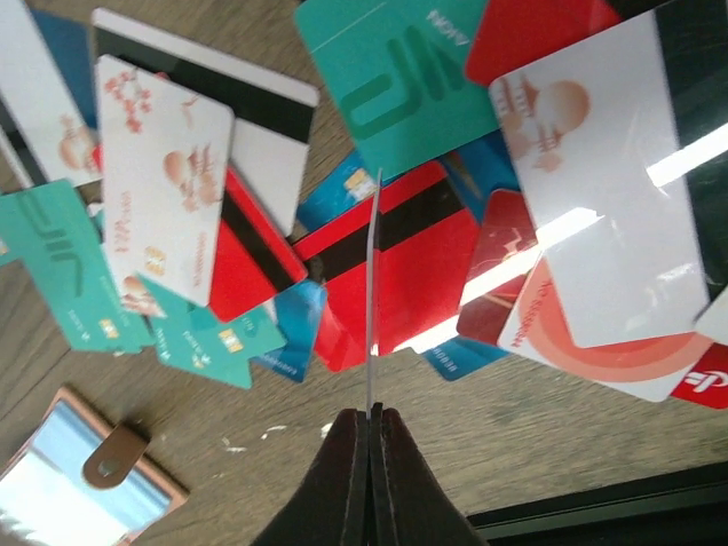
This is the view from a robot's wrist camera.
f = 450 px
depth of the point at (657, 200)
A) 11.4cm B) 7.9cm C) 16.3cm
A
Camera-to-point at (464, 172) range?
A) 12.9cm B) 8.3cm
A
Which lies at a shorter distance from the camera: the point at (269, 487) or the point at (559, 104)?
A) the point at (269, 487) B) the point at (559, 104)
B
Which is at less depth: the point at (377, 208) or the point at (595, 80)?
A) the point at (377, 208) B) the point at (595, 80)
B
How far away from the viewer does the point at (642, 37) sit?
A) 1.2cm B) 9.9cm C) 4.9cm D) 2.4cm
B
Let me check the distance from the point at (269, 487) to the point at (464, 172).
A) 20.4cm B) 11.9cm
A
